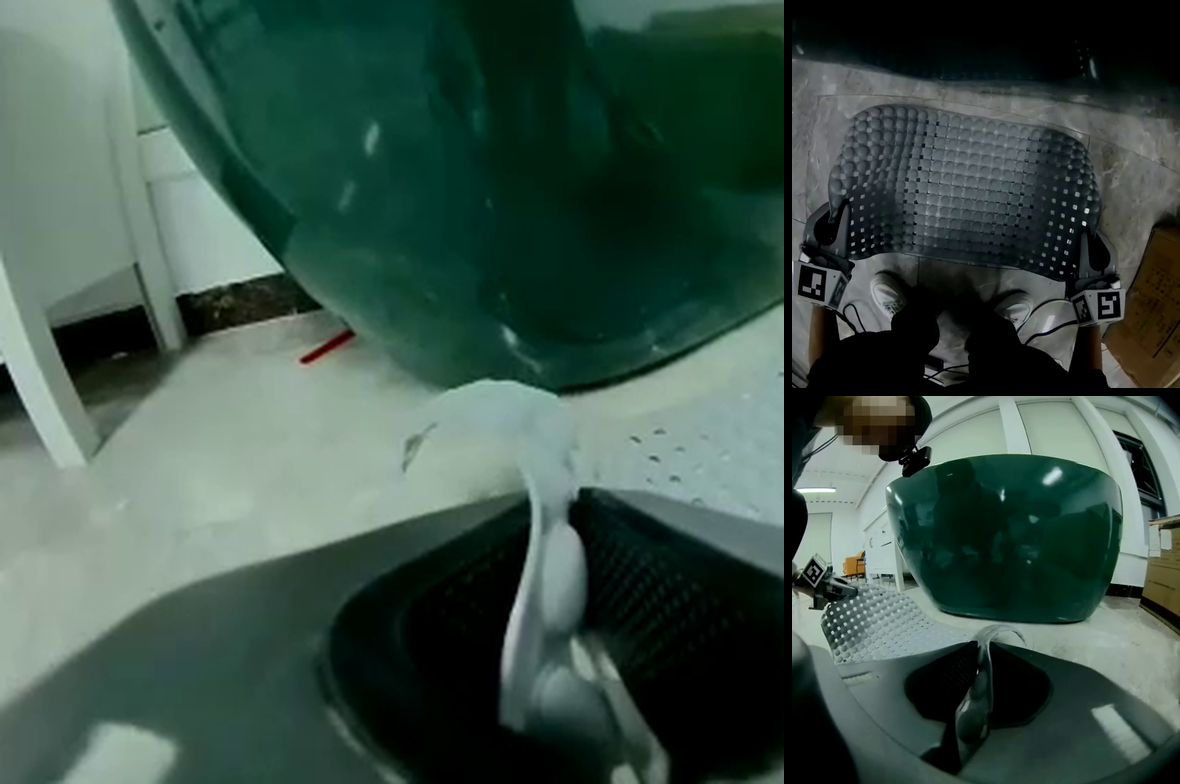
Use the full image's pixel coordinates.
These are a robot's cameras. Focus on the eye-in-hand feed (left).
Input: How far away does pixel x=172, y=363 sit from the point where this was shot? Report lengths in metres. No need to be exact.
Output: Somewhere near 0.77 m.
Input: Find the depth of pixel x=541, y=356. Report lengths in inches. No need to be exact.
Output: 15 in.
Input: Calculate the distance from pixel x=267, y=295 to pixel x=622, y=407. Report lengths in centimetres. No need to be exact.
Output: roughly 69 cm
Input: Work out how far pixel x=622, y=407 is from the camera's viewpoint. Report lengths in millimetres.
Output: The camera is 375 mm from pixel x=622, y=407.
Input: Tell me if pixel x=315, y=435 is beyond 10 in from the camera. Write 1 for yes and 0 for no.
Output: 1
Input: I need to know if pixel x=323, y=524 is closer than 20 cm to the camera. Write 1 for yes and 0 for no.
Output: 0
